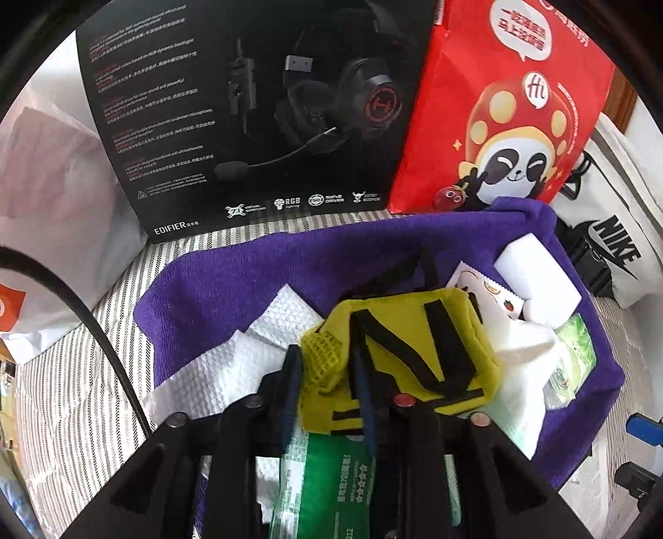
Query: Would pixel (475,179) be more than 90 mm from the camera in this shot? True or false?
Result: True.
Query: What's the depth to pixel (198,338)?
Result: 125 mm.
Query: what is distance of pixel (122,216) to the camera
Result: 143 mm.
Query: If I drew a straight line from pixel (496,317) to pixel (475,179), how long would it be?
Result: 121 mm.
